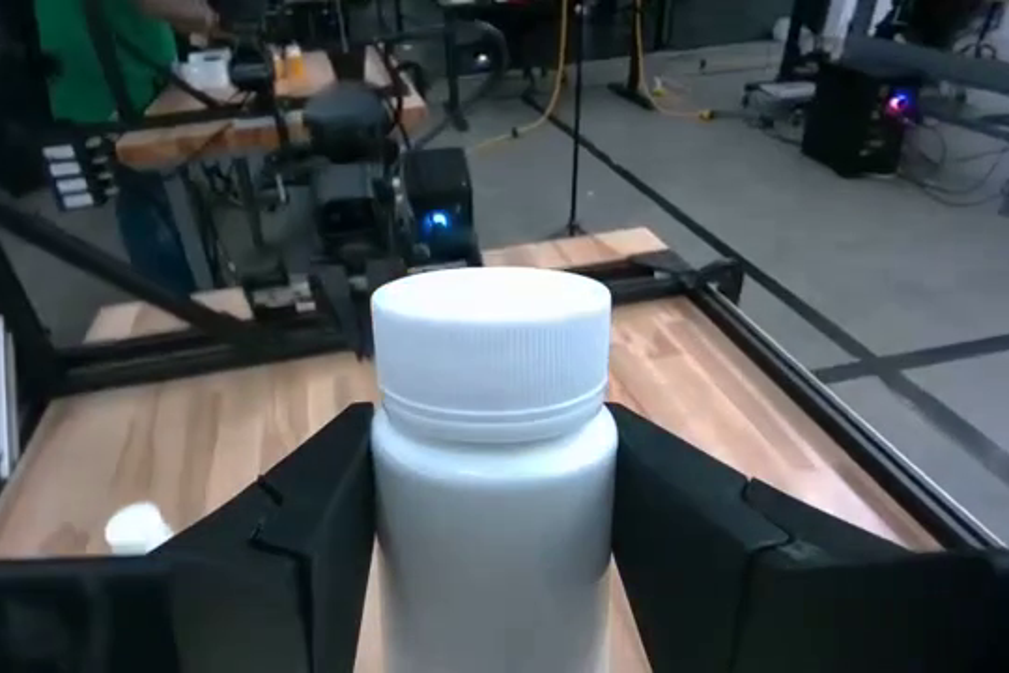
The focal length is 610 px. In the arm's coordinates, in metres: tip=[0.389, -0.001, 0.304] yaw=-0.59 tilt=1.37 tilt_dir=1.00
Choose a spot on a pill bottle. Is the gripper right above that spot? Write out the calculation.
Pill bottle: pixel (492, 440)
Spot straight below the gripper: (500, 435)
Offset right in the image ≈ -0.001 m
Offset up in the image ≈ -0.024 m
Image right, in the arm's axes = (cos(yaw), sin(yaw)) = (cos(-0.59), sin(-0.59)) = (0.831, -0.556)
Image up, in the arm's axes = (-sin(yaw), cos(yaw)) = (0.556, 0.831)
Move = offset right × image right + offset up × image up = -0.001 × (0.831, -0.556) + (-0.024) × (0.556, 0.831) = (-0.014, -0.019) m
Target = tip + move = (0.389, -0.001) + (-0.014, -0.019) = (0.375, -0.020) m
Distance to move = √((-0.014)² + (-0.019)²) = 0.024 m
Lined up (within 0.02 m)? 0.024 ≥ 0.02, so no
